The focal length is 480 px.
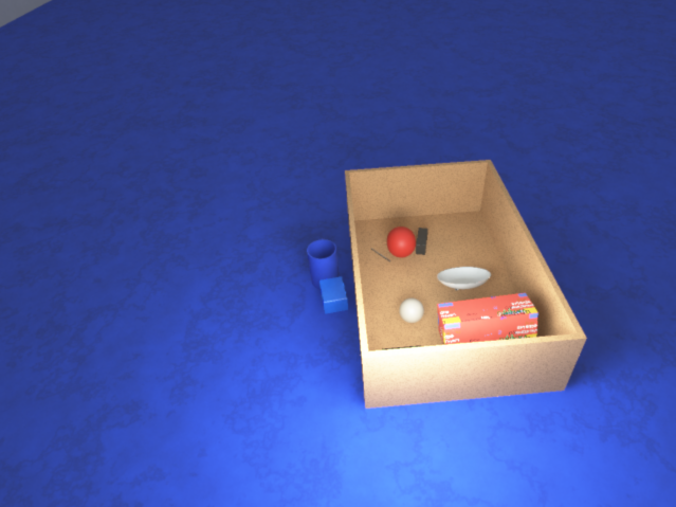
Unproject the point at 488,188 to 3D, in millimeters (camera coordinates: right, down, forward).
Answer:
(414, -177, 1284)

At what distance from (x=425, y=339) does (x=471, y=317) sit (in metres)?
0.178

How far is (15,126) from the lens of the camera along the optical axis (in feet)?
6.534

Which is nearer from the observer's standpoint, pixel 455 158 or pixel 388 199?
pixel 388 199

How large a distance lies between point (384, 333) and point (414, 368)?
21.4 centimetres

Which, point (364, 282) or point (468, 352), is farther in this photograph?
point (364, 282)

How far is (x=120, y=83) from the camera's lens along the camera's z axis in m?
2.270

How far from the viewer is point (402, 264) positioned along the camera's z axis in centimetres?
124.2

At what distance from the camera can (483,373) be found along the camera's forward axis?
89.3 cm

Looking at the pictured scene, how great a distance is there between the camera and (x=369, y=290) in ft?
3.880

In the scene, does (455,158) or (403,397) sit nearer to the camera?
(403,397)

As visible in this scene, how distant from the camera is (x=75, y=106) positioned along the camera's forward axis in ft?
6.900

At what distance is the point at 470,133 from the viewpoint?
171.7 cm

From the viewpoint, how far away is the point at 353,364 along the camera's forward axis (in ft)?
3.393

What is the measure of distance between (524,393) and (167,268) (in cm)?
92.7

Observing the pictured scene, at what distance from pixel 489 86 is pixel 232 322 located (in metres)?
1.530

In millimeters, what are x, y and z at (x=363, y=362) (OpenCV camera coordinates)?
(46, 192, 852)
